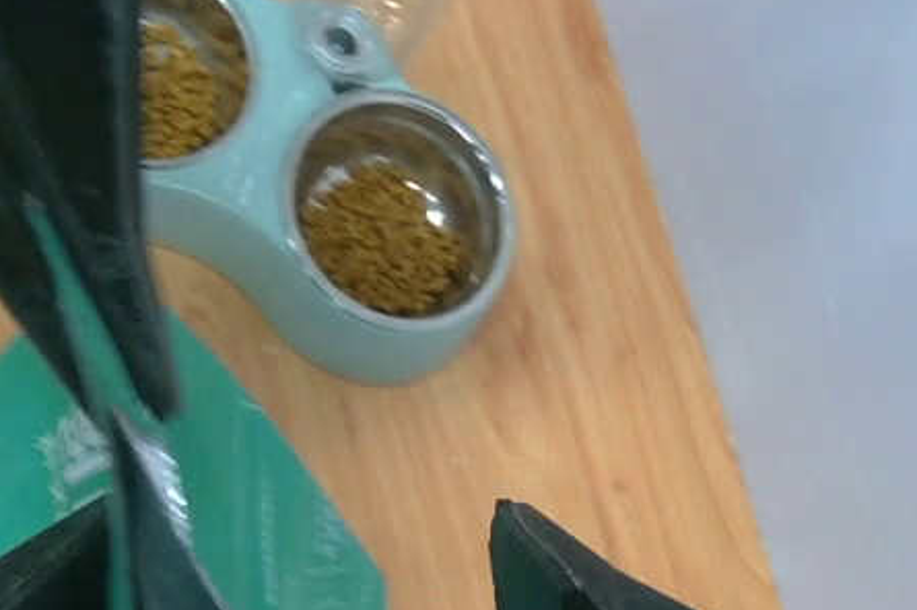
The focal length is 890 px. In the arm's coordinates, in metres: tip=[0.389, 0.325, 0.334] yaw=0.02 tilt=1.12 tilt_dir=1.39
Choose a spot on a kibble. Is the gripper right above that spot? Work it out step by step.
Kibble: pixel (394, 256)
Where the gripper would land: (270, 532)
Gap right in the image ≈ 0.146 m
Gap up in the image ≈ 0.173 m
Image right, in the arm's axes = (cos(yaw), sin(yaw)) = (cos(0.02), sin(0.02)) = (1.000, 0.020)
Image up, in the arm's axes = (-sin(yaw), cos(yaw)) = (-0.020, 1.000)
Move = gap right × image right + gap up × image up = 0.146 × (1.000, 0.020) + 0.173 × (-0.020, 1.000) = (0.143, 0.176) m
Target = tip + move = (0.389, 0.325) + (0.143, 0.176) = (0.532, 0.501) m
Distance to move = √(0.143² + 0.176²) = 0.227 m
Lined up (within 0.02 m)? 0.227 ≥ 0.02, so no
